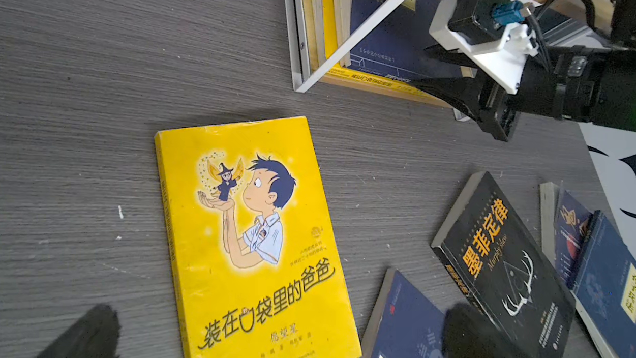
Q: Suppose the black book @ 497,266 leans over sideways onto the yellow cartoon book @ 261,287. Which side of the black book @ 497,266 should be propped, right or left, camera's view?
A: left
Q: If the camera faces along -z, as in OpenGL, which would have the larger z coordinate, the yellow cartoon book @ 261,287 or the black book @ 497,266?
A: the yellow cartoon book
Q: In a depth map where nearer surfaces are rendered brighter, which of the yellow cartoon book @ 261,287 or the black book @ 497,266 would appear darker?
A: the black book
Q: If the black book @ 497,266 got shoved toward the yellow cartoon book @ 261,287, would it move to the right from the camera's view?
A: no
